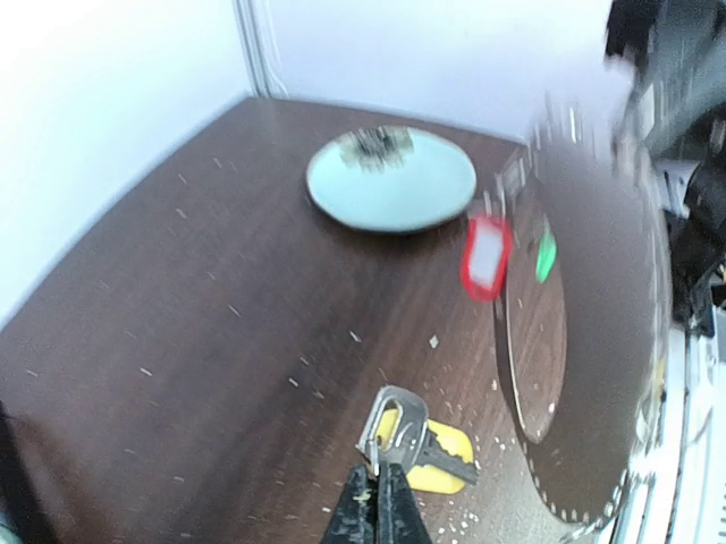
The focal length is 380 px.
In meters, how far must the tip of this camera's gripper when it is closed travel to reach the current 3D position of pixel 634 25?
0.191

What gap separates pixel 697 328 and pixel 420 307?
1.012 ft

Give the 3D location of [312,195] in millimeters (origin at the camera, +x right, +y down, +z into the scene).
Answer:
(-70, -100, 426)

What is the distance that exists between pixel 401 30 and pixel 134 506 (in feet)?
2.296

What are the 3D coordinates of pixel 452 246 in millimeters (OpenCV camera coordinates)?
(82, -39, 395)

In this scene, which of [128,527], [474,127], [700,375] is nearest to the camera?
[128,527]

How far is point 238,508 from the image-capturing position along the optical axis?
0.246m

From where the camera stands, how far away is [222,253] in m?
0.410

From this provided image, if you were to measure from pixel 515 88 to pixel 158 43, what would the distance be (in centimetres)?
56.7

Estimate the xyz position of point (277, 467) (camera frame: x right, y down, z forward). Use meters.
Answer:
(-0.075, 0.143, 0.267)

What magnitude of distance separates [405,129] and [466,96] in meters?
0.125

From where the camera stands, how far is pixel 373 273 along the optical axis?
0.379 metres

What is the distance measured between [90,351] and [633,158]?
0.472m

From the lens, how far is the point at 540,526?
225mm

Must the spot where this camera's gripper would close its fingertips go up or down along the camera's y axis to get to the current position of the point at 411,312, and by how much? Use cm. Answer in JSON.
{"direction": "up", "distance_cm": 2.6}

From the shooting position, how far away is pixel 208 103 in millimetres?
605

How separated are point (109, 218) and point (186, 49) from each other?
311 mm

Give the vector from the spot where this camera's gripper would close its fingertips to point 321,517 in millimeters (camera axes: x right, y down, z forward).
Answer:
(-39, 120, 149)

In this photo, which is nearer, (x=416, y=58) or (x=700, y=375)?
(x=700, y=375)

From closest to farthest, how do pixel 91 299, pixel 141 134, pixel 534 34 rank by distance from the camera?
1. pixel 91 299
2. pixel 534 34
3. pixel 141 134

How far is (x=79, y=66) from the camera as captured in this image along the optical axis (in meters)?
0.358

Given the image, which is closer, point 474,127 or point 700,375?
point 700,375

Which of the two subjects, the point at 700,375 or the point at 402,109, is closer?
the point at 700,375

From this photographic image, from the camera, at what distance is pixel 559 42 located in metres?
0.420

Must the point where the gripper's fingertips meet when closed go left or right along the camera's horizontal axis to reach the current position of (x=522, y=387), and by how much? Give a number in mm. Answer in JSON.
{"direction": "right", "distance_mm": 123}

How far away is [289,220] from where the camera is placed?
0.435 metres

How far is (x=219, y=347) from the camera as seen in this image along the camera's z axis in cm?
33.5
